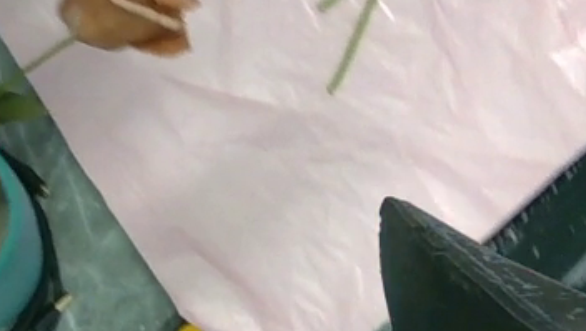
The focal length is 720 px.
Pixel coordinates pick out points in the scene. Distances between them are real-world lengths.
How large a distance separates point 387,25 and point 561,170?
0.631 ft

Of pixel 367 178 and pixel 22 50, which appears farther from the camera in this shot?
pixel 367 178

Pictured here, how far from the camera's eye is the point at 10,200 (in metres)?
0.266

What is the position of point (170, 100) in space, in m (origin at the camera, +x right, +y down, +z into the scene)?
(-0.089, -0.047, 0.515)

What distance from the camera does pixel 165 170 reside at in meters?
0.493

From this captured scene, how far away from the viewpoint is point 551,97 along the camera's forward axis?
25.52 inches

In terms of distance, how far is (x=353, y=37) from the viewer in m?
0.590

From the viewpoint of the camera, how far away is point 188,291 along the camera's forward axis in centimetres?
46.6

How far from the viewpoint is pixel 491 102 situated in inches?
24.68

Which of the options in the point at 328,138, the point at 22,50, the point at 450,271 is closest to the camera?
the point at 450,271

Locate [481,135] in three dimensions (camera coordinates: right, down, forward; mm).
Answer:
(153, -26, 614)

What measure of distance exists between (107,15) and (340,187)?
14.13 inches

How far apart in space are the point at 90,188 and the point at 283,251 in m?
0.143

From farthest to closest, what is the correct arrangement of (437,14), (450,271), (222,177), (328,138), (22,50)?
(437,14), (328,138), (222,177), (22,50), (450,271)

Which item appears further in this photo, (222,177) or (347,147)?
(347,147)

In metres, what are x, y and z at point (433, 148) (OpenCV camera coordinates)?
(0.110, -0.014, 0.593)

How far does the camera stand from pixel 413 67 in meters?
0.605

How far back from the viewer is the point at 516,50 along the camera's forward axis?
25.58 inches

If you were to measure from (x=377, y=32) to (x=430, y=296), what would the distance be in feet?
1.634

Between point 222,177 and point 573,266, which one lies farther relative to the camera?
point 573,266

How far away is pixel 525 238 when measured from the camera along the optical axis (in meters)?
0.616

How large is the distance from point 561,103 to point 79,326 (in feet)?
1.451

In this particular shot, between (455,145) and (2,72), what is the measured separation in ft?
1.170
